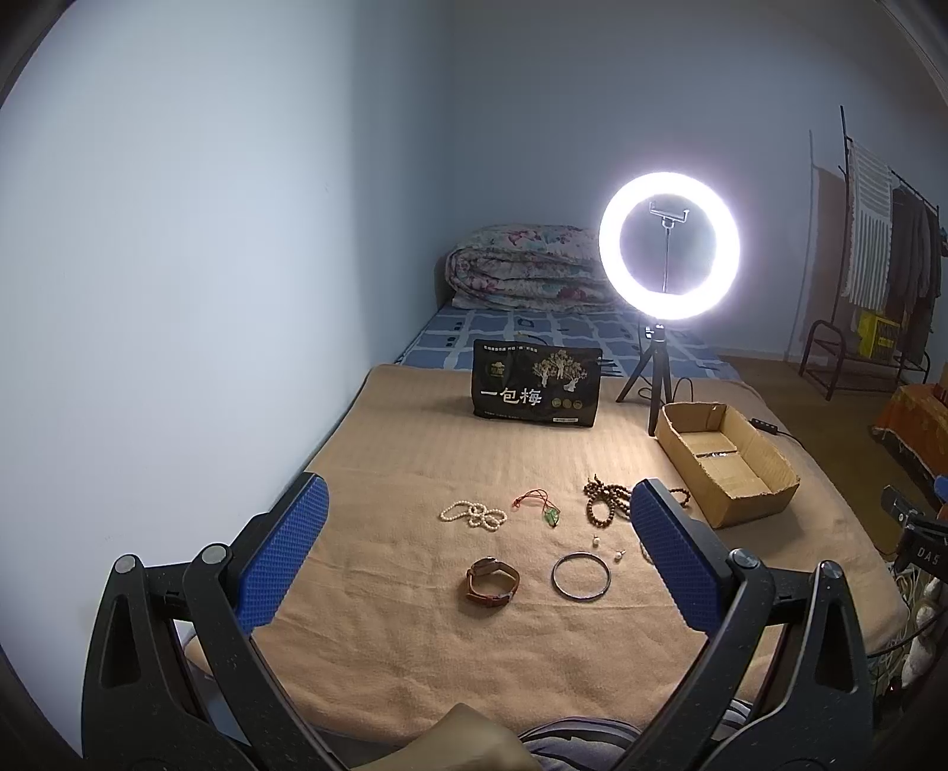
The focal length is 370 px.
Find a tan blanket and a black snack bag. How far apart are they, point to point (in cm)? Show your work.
Tan blanket: pixel (377, 641), depth ≈ 29.4 cm
Black snack bag: pixel (521, 381), depth ≈ 66.2 cm
Gap across the image ≈ 32.2 cm
Depth gap = 66.2 - 29.4 = 36.8 cm
Total distance = √(gap across the image² + depth gap²) = √(32.2² + 36.8²) = 48.9 cm
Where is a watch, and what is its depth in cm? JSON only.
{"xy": [485, 566], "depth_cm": 37.5}
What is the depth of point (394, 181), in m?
0.864
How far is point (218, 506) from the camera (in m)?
0.355
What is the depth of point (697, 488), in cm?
45.0
